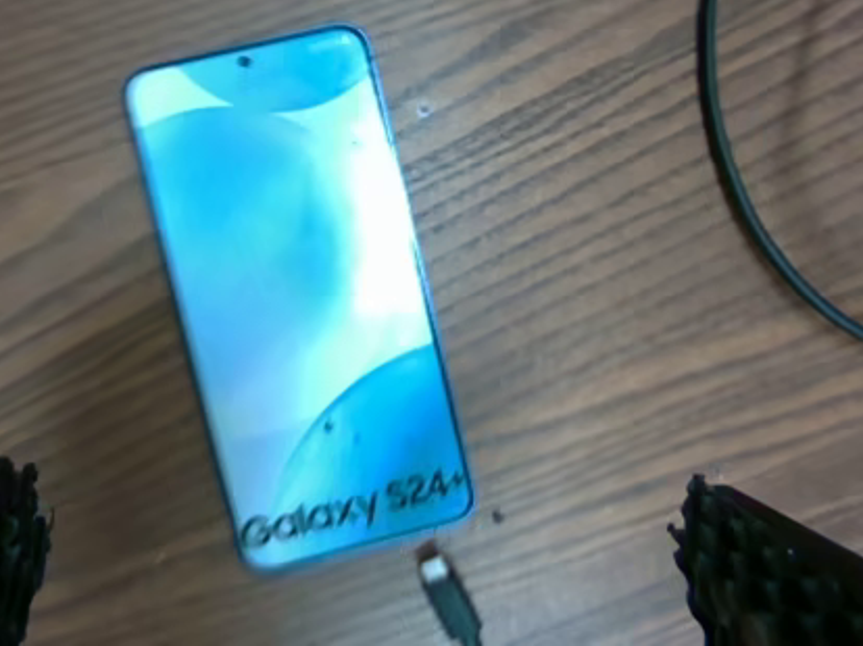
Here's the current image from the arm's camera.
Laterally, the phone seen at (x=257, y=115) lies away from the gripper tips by 0.033 metres to the left.
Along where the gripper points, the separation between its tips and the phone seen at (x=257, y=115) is 0.131 metres.
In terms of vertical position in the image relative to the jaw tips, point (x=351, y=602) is further down.
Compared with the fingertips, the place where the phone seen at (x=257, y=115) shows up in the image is higher.
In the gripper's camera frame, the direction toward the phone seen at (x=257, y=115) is up.
